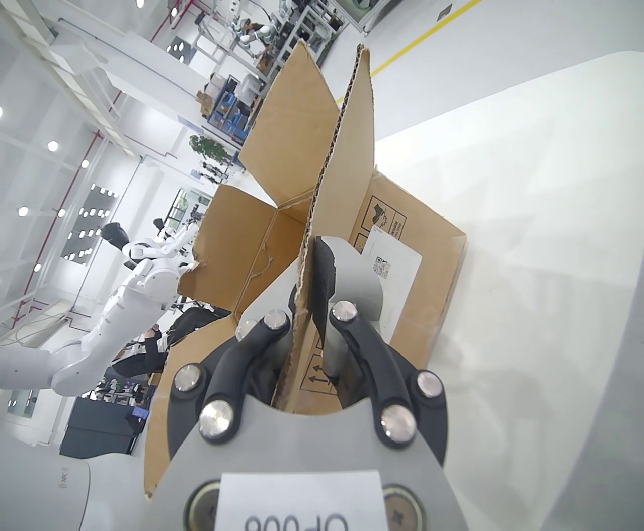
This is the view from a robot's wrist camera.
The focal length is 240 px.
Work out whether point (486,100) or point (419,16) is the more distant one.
point (419,16)
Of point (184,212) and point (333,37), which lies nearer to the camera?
point (333,37)
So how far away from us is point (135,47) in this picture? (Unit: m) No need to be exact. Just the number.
3.3
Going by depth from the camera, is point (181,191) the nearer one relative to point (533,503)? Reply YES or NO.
NO
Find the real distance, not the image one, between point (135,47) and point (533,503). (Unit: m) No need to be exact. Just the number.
5.3
